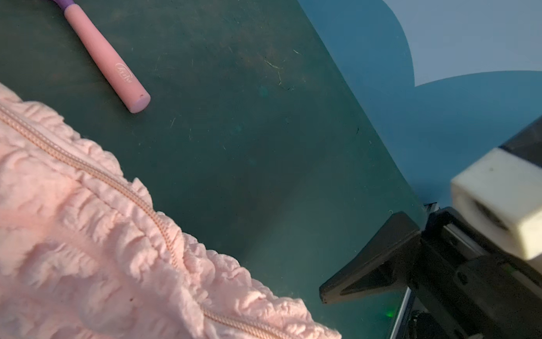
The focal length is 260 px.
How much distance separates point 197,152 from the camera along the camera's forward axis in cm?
29.0

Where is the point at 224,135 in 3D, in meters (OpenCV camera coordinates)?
(-0.060, -0.037, 0.323)

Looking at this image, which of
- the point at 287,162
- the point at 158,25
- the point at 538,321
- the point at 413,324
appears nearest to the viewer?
the point at 538,321

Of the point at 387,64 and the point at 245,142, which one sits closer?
the point at 245,142

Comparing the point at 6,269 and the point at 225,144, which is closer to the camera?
the point at 6,269

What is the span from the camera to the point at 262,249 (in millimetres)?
303

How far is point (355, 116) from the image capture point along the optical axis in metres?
0.540

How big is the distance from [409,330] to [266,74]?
1.421 feet

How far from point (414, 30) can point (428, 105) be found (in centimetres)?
13.0

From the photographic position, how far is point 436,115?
56.2 centimetres

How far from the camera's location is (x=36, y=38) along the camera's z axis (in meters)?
0.223

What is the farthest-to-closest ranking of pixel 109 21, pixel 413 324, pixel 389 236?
pixel 413 324, pixel 109 21, pixel 389 236

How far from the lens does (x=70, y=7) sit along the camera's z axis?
23.5 cm

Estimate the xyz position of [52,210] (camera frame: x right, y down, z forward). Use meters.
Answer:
(-0.111, 0.019, 0.118)

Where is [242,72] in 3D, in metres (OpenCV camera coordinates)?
(-0.044, -0.125, 0.380)

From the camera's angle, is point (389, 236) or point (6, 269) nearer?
point (6, 269)

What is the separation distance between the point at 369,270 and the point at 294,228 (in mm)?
173

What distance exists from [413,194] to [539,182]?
0.525 m

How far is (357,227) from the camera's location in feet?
1.419

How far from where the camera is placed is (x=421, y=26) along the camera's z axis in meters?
0.519

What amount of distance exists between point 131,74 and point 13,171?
6.28 inches

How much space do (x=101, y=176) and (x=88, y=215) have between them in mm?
20

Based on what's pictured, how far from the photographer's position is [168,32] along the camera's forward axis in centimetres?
32.2
